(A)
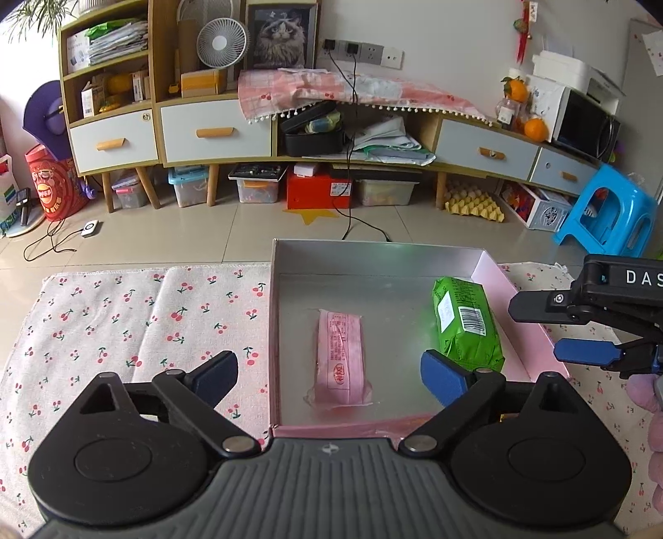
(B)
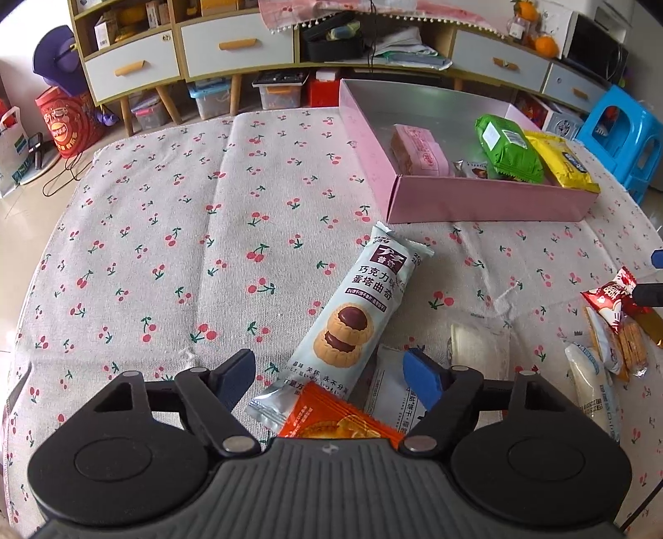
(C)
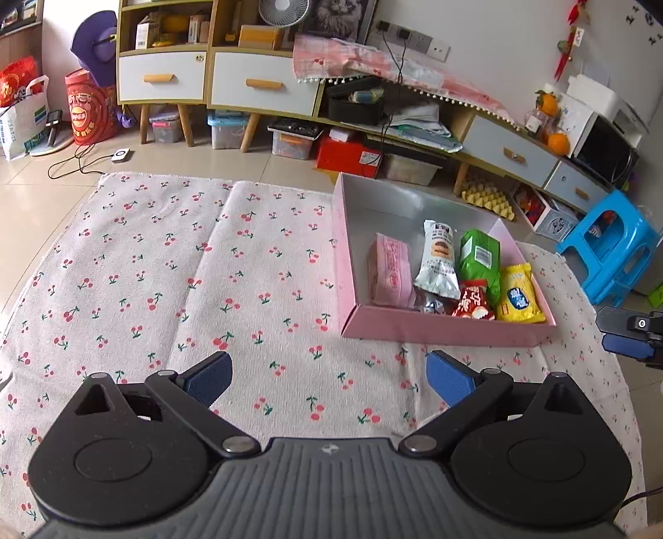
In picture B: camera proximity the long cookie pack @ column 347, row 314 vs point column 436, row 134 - the long cookie pack @ column 347, row 314
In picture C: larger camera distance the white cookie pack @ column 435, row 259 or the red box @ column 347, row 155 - the red box
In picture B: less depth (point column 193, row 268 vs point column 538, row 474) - point column 538, row 474
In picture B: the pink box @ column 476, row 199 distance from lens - 8.4 in
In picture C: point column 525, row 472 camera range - 1.7 in
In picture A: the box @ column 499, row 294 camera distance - 12.2 in
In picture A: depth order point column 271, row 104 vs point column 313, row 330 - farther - point column 271, row 104
